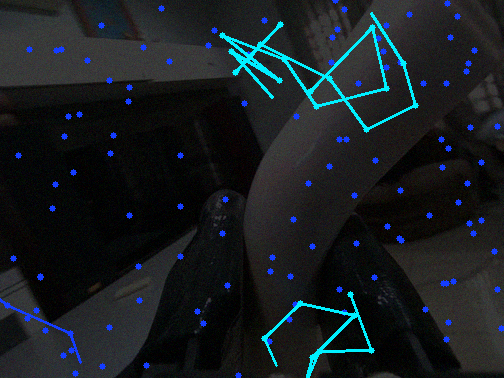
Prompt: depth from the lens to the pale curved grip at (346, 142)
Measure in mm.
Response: 62 millimeters.

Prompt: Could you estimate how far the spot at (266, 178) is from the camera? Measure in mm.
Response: 69 millimeters.

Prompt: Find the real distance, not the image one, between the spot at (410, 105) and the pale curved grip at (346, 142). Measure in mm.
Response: 14 millimeters.

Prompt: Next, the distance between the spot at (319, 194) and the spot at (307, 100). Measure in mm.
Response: 21 millimeters.

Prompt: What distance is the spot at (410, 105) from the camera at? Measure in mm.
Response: 61 millimeters.

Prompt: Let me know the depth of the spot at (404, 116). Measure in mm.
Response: 61 millimeters.

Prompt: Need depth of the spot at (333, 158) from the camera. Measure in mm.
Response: 63 millimeters.

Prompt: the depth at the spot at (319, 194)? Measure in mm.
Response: 64 millimeters.

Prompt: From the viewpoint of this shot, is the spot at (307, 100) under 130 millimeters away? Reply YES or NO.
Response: YES.

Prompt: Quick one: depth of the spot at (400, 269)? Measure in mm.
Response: 63 millimeters.

